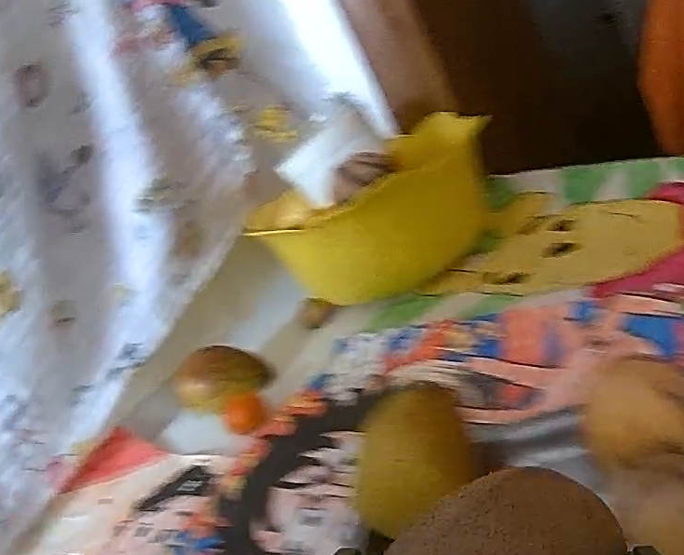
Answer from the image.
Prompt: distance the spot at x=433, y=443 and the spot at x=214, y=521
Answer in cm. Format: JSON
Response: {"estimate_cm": 17.9}

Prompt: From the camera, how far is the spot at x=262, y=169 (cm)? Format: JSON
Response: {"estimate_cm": 63.8}

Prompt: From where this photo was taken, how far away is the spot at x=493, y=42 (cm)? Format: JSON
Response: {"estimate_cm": 71.4}

